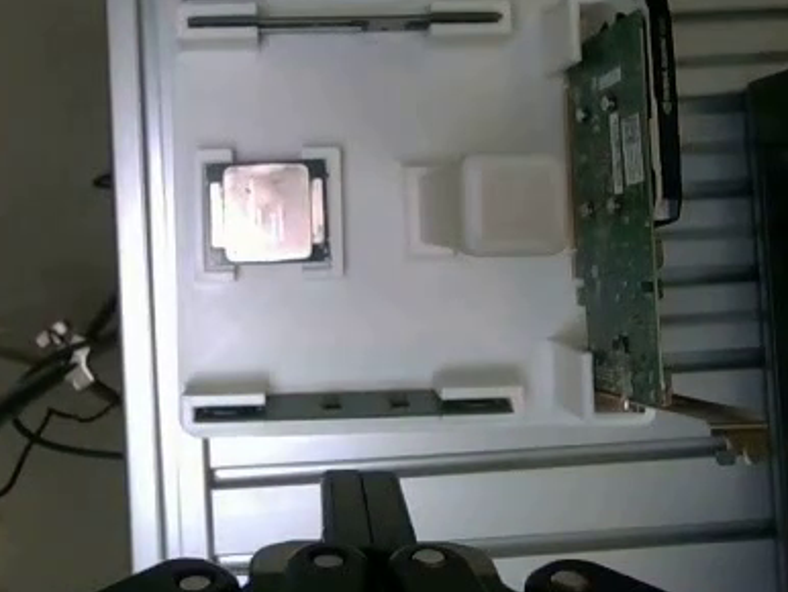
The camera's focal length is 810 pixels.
Does the square silver processor chip fit in 1 inch of space side to side?
1) No 2) Yes
1
Could you tell me how far apart the green expansion card at (x=613, y=174) and the square silver processor chip at (x=264, y=205) really are?
1) 5.6 inches 2) 3.9 inches 3) 1.9 inches 4) 2.7 inches
1
Camera distance of the green expansion card?
1) 12.4 inches 2) 6.8 inches
1
